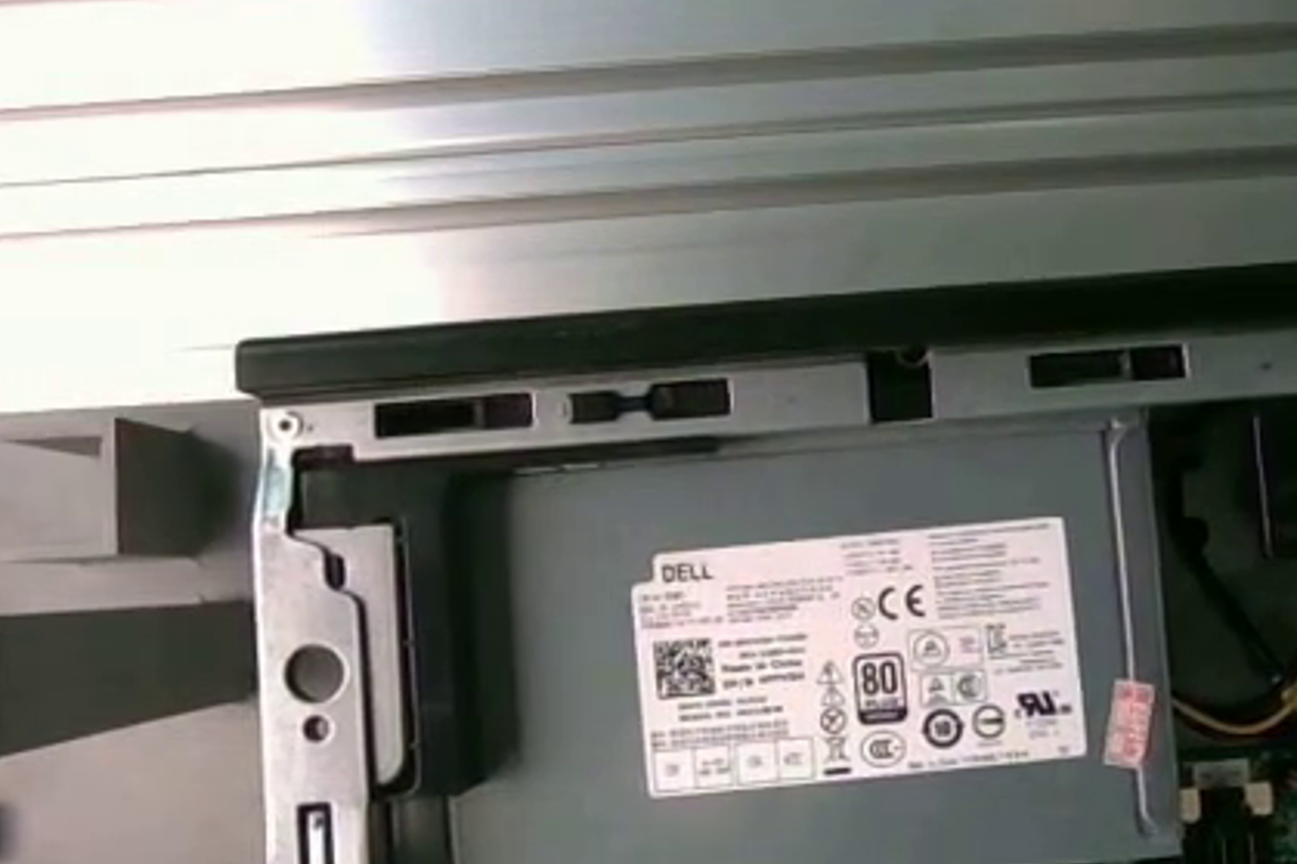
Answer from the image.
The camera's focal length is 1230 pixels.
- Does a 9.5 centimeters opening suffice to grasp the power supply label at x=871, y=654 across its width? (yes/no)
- yes
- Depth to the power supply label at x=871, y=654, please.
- That's 21.6 centimeters.
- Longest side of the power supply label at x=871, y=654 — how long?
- Roughly 7.7 centimeters.
